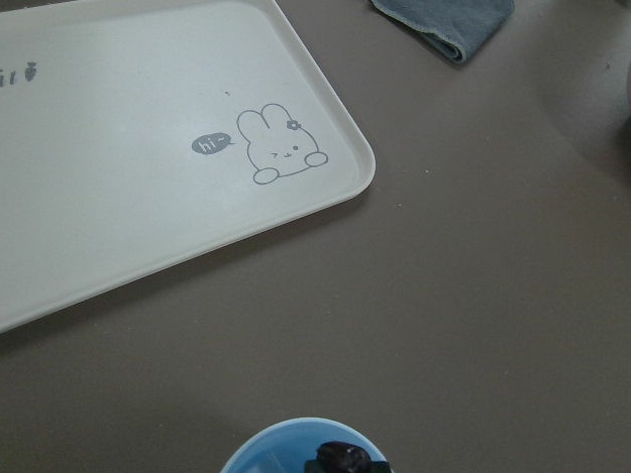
Q1. Where along the depth axis is the spot at pixel (466, 242), counting from the camera in millimeters?
A1. 340 mm

Q2. Tell me the distance from the camera to the spot at pixel (447, 156). (in millimeters)
A2. 372 mm

Q3. Which is closer to the camera if you compare the spot at pixel (171, 115) and the spot at pixel (8, 344)?
A3. The spot at pixel (8, 344)

Q4. Quick one: how much further out is the spot at pixel (204, 135) than the spot at pixel (183, 313) in millimeters?
A4. 57 mm

Q5. distance camera the spot at pixel (431, 194)
(in millimeters)
A5. 352 mm

Q6. If you stretched a string from the spot at pixel (466, 242) straight to the spot at pixel (447, 156), how long would it be in millimeters?
A6. 75 mm

Q7. Measure the straight-line distance from the spot at pixel (431, 194) to the spot at pixel (171, 115). (in millimeters)
A7. 197 mm

